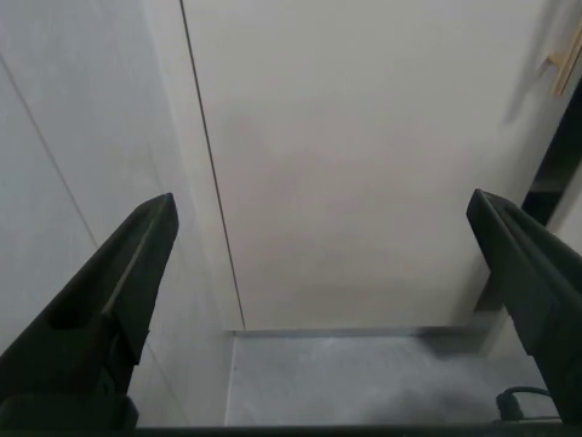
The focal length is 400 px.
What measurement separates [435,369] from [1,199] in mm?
749

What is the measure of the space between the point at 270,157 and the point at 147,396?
0.28 metres

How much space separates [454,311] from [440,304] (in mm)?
37

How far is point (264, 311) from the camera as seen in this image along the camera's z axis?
67.8 cm

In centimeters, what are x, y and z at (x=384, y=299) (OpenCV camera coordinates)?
(15.6, 13.7, 66.3)

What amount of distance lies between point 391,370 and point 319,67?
570mm

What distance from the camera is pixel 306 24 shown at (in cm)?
37.9

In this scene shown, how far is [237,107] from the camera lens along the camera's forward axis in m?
0.43

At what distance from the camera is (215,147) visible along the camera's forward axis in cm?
46.5

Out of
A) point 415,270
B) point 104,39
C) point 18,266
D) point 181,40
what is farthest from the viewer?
point 415,270

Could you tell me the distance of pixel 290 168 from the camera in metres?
0.49

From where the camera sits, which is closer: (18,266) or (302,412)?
(18,266)

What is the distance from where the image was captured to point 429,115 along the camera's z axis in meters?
0.44

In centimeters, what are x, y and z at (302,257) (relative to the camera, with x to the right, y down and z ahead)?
(1.5, 6.0, 59.2)

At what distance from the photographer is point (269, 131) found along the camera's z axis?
453mm

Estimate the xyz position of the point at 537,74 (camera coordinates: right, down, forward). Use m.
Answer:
(0.257, -0.150, 0.409)

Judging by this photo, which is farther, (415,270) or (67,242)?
(415,270)

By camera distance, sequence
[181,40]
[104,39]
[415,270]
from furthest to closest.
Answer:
1. [415,270]
2. [181,40]
3. [104,39]

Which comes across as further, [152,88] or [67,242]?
[152,88]

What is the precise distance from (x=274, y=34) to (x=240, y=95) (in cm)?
7.2

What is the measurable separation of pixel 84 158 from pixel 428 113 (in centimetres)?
35.1

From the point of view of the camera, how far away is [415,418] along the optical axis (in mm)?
687

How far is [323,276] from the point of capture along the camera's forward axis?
0.62 meters
